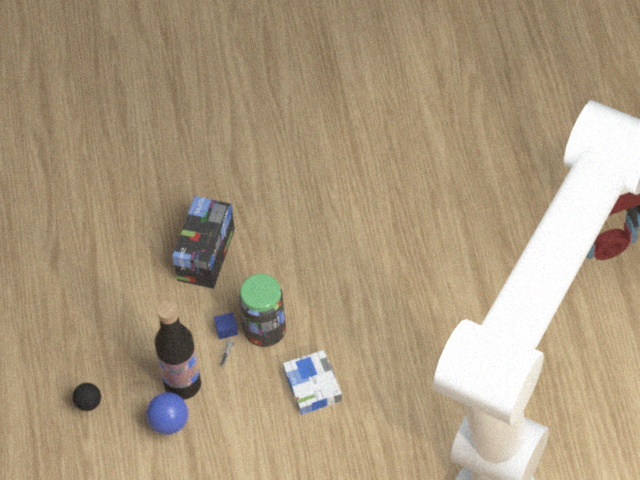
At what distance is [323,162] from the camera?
3.302 m

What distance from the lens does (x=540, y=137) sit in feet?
10.868

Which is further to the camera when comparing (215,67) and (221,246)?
(215,67)

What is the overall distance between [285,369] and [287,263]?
0.219 m

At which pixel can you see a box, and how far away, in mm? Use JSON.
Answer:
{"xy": [204, 242], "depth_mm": 3128}

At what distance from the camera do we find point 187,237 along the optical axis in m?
3.135

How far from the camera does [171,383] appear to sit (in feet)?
9.907

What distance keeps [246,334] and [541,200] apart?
558 millimetres

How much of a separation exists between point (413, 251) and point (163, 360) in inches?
19.29

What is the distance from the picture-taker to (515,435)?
2639 mm

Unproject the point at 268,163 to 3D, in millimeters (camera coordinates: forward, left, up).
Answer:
(3306, 89, 132)

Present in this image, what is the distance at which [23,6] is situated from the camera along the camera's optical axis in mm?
3520

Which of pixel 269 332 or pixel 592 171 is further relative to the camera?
pixel 269 332

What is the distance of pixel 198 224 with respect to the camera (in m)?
3.148

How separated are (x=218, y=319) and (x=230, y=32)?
61.8cm

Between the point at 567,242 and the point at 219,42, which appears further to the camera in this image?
the point at 219,42

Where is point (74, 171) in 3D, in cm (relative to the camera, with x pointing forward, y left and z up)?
(331.3, 42.4, 11.8)

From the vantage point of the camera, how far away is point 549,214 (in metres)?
2.601
